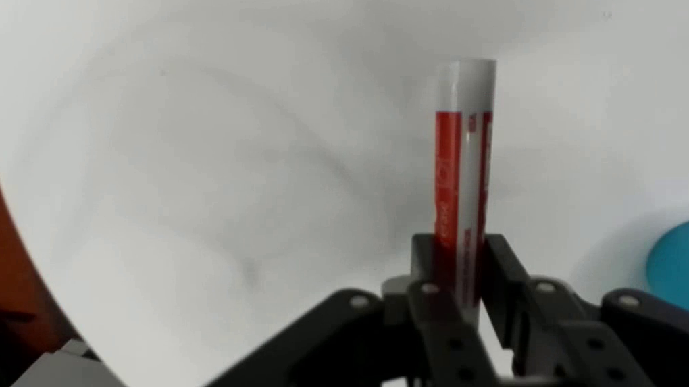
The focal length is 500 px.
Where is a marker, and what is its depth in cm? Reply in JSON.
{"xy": [467, 76], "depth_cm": 14.0}
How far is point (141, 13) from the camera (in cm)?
25.1
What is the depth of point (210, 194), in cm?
29.1
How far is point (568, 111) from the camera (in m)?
0.27
